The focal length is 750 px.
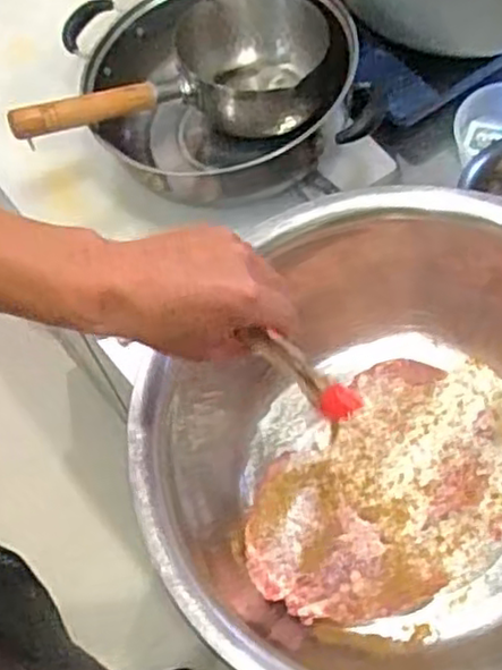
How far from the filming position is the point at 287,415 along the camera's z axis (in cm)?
71.0

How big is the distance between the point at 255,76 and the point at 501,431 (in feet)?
1.609

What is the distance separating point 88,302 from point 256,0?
0.528m

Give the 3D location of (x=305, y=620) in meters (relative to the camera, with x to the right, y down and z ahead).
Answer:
(0.045, 0.238, 0.606)

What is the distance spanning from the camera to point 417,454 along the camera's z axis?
0.628 metres

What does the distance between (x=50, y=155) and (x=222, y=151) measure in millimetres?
201

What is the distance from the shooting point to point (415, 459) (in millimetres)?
626

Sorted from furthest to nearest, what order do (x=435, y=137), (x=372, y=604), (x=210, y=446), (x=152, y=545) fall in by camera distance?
(x=435, y=137) > (x=210, y=446) > (x=372, y=604) > (x=152, y=545)

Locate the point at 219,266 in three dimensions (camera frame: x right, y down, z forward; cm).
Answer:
(-1.8, -3.9, 45.4)

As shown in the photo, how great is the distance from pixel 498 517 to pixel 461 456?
76mm

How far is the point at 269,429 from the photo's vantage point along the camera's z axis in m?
0.710

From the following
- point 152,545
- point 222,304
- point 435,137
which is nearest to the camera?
point 222,304

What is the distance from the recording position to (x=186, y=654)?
4.291 feet

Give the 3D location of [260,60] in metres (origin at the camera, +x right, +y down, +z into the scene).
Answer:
(0.013, -0.303, 0.882)

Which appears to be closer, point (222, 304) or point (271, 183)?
point (222, 304)

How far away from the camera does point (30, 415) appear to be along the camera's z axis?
1.544 metres

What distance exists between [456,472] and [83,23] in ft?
2.043

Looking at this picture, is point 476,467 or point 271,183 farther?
point 271,183

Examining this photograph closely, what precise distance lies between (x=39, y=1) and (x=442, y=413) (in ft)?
2.327

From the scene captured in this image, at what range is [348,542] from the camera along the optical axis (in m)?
0.596

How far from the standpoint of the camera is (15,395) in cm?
155.5

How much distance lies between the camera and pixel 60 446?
1.511m

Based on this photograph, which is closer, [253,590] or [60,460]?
[253,590]
